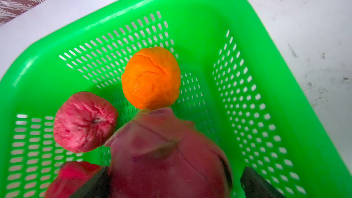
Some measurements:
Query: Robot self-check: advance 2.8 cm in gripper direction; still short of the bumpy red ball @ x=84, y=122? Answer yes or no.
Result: Yes.
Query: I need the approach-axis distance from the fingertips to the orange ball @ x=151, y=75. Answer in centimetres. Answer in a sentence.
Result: The orange ball @ x=151, y=75 is 6.8 cm ahead.
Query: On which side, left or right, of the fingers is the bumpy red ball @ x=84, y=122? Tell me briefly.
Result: Left!
